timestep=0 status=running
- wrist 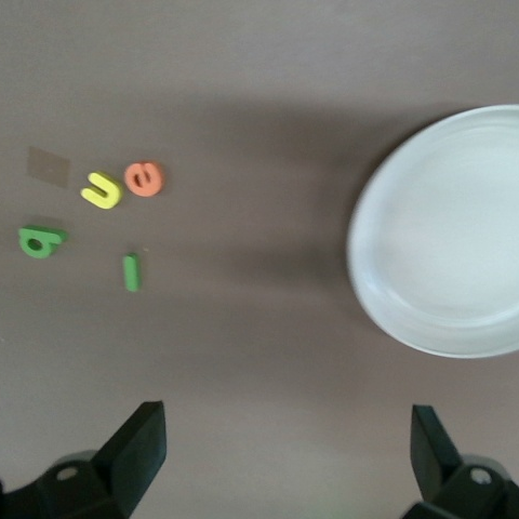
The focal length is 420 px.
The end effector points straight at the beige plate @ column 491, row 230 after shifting 144 millimetres right and 64 millimetres up.
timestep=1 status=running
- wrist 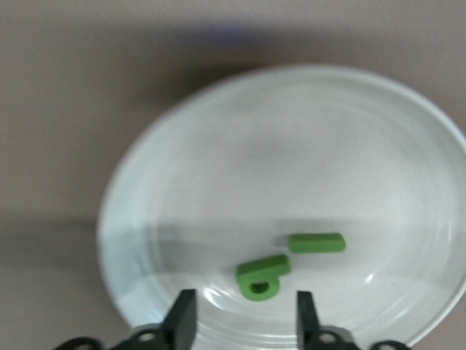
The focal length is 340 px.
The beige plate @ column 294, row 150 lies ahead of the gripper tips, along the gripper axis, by 16 millimetres.
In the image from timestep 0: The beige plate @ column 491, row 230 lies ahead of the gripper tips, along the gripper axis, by 163 millimetres.
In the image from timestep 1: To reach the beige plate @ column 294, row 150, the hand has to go right.
